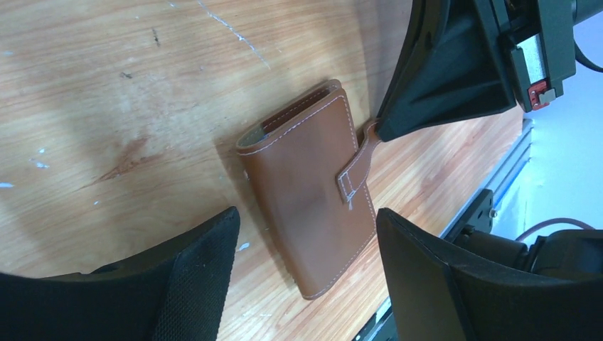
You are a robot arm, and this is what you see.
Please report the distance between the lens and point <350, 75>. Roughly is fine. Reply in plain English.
Approximately 19 centimetres.

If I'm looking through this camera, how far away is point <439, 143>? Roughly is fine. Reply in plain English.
Estimated at 29 centimetres.

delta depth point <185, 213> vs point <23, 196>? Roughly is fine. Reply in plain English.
Point <185, 213> is farther by 4 centimetres.

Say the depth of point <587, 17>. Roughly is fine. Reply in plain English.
13 centimetres.

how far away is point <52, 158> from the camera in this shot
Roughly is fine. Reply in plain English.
Point <52, 158> sits about 10 centimetres away.

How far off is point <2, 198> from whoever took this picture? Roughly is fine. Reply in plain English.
Roughly 10 centimetres.

